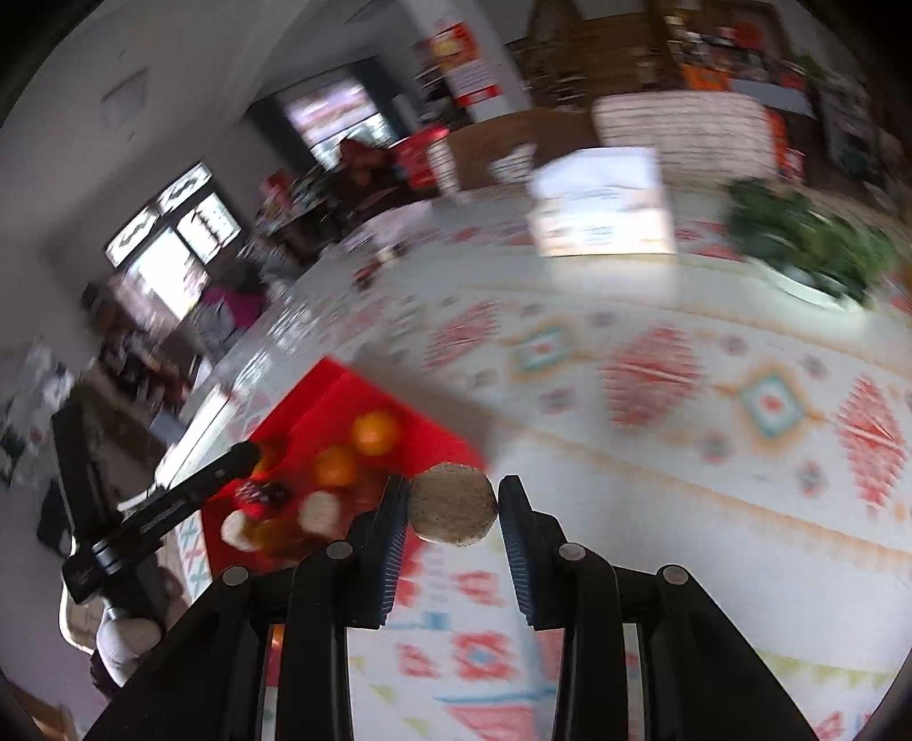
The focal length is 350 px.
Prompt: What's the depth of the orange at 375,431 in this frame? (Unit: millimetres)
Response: 247 millimetres

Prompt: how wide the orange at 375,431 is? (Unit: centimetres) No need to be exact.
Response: 4 centimetres

